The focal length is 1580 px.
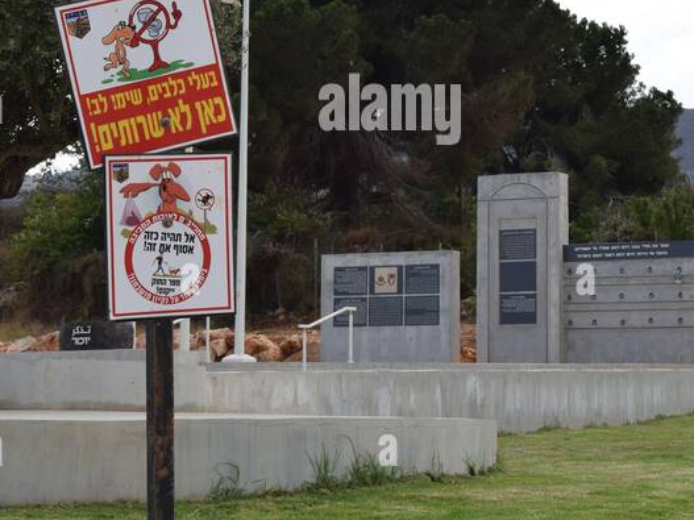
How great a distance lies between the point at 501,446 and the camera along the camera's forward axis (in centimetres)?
1778

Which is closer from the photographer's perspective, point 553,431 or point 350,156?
point 553,431

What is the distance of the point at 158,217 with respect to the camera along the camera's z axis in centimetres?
565

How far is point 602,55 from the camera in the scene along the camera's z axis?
5277 centimetres

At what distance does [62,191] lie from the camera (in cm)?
6321

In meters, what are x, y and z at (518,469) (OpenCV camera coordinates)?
(1.61, 1.96, 14.92)

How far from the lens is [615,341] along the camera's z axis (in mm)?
33696

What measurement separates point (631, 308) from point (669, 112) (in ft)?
66.2

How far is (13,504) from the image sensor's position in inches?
472

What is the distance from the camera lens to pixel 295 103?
45094mm

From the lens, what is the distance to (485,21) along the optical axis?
163ft

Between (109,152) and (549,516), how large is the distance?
21.0 feet

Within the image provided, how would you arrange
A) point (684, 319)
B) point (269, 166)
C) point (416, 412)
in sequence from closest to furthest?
point (416, 412) → point (684, 319) → point (269, 166)

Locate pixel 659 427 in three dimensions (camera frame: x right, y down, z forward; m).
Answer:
(4.04, 2.16, 20.52)

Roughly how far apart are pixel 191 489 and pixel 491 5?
39661 mm

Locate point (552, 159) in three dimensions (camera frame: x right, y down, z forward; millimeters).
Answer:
(6461, -3147, 49526)

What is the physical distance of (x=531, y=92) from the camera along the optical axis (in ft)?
156

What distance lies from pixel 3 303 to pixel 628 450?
4127 cm

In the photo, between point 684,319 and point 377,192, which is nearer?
point 684,319

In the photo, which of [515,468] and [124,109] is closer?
[124,109]

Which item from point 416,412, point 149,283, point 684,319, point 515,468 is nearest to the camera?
point 149,283

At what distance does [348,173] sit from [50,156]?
29.8 metres

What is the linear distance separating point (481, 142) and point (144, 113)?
4183 centimetres
